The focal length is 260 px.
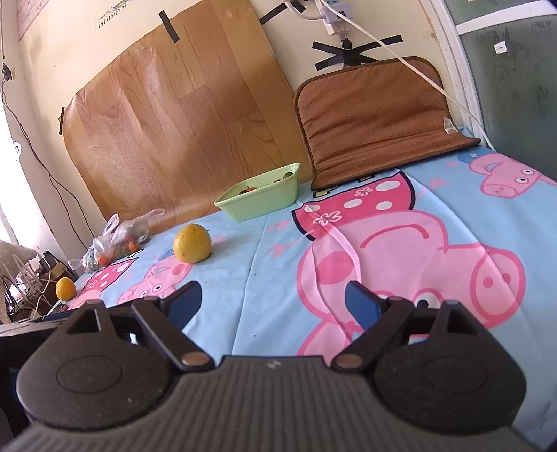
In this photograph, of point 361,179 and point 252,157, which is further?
point 252,157

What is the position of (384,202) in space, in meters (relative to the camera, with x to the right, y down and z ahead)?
(0.155, -0.028, 0.331)

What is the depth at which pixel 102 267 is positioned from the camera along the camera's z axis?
62.6 cm

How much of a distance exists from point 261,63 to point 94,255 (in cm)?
67.7

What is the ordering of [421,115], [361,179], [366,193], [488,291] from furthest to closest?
1. [421,115]
2. [361,179]
3. [366,193]
4. [488,291]

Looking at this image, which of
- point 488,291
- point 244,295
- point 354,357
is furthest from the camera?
point 244,295

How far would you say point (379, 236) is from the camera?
0.887 feet

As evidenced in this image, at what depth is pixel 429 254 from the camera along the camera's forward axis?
212mm

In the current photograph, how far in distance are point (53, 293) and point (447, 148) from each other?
1.098 m

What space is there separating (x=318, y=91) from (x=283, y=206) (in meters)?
0.285

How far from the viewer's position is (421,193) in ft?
1.010

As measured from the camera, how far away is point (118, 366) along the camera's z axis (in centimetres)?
4.5

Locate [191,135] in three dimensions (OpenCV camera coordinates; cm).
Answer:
(-20.6, -22.7, 61.7)

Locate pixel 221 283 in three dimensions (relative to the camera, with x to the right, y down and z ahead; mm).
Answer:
(-64, 76, 323)

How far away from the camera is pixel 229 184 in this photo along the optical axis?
684mm

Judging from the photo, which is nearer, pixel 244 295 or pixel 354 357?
pixel 354 357

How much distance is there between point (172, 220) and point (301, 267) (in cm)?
54.7

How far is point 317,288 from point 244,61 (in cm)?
51.7

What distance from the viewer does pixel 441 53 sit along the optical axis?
16.99 inches

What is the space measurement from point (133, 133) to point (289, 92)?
17.70 inches

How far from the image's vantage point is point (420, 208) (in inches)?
10.99

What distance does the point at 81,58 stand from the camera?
0.543 meters

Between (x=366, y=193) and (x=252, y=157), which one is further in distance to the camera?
(x=252, y=157)
